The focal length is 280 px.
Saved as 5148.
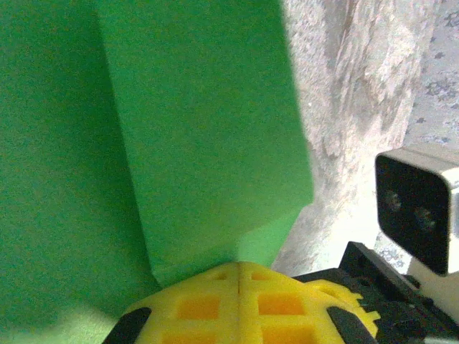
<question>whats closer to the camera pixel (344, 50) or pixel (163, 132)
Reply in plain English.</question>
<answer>I'd say pixel (163, 132).</answer>
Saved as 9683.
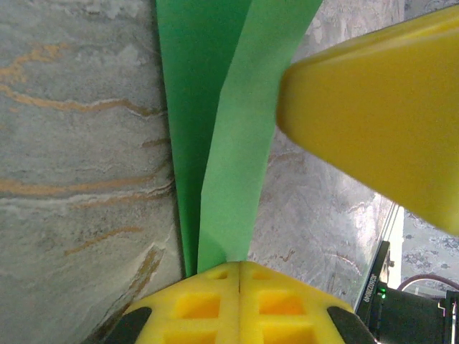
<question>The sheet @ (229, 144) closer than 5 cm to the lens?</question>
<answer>nope</answer>
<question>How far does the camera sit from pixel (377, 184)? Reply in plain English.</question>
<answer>The depth is 5.3 cm.</answer>
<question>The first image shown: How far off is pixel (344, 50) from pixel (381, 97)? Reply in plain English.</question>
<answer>About 13.0 cm apart.</answer>
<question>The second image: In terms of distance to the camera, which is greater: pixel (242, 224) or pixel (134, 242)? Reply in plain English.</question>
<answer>Pixel (242, 224) is more distant.</answer>
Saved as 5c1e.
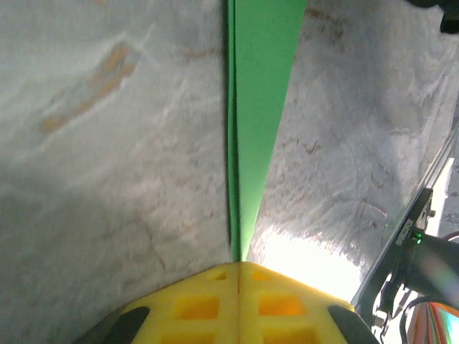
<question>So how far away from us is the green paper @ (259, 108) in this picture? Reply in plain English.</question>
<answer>Around 8.8 cm.</answer>
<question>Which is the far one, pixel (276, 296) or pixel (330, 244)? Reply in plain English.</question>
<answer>Pixel (330, 244) is deeper.</answer>
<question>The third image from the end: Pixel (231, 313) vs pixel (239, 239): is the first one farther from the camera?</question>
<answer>nope</answer>
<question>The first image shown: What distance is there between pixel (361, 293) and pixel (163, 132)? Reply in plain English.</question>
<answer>Straight line: 11.5 cm.</answer>
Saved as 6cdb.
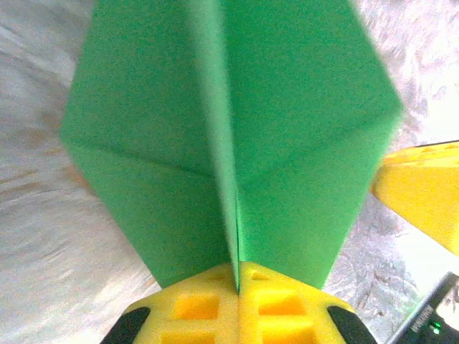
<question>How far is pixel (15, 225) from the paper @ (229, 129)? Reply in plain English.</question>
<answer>About 6.6 cm.</answer>
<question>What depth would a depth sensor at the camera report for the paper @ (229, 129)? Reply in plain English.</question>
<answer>Close to 9.0 cm.</answer>
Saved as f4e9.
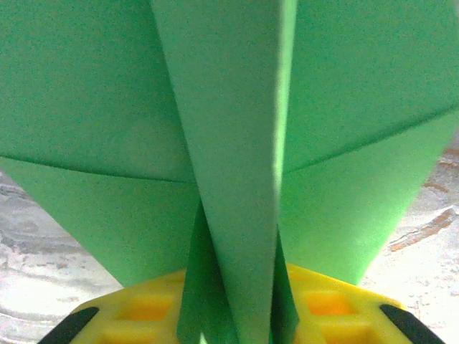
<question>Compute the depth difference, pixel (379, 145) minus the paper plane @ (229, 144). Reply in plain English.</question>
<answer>Pixel (379, 145) is 2.7 cm farther back.</answer>
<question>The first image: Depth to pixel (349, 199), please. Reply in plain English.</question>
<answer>Roughly 25.9 cm from the viewpoint.</answer>
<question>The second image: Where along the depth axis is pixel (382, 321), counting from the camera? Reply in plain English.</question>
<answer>About 30.3 cm.</answer>
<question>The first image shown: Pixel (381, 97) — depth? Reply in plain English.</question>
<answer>Around 25.7 cm.</answer>
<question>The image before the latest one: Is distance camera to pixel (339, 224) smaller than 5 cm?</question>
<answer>nope</answer>
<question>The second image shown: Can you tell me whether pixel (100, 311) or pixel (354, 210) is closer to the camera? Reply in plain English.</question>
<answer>Pixel (100, 311) is closer.</answer>
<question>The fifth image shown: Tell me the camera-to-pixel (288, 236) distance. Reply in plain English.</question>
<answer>8.8 cm or so.</answer>
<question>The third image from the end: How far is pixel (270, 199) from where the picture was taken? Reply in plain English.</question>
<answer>10.5 cm or so.</answer>
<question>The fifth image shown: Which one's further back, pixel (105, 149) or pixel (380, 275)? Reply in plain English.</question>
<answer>Looks like pixel (380, 275).</answer>
